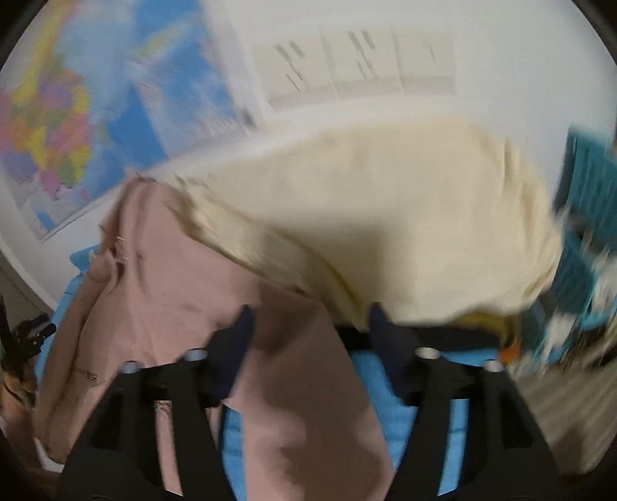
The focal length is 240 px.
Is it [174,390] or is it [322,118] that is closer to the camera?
[174,390]

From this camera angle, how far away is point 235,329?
0.09 metres

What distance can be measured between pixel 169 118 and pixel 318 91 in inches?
7.89

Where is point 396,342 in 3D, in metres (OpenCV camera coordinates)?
(0.032, 0.035, 0.081)

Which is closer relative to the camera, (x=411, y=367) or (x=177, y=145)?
(x=411, y=367)

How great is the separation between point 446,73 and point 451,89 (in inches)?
0.90

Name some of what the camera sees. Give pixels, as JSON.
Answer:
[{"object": "cream bedding", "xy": [386, 231]}, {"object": "cream quilt", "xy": [386, 207]}]

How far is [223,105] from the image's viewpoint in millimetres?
241

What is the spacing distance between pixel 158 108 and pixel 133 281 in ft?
0.75

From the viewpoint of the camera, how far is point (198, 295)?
0.17 metres

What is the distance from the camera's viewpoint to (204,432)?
4.3cm

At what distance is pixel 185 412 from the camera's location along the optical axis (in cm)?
4.8

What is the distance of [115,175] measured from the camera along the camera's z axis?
29.4 cm

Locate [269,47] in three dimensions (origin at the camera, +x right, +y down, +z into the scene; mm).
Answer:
(-46, -228, 192)

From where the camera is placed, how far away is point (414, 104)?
0.23m

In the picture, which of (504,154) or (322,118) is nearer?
(504,154)

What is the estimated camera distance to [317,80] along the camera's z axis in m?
0.22

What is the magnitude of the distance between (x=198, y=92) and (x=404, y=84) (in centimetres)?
25.2
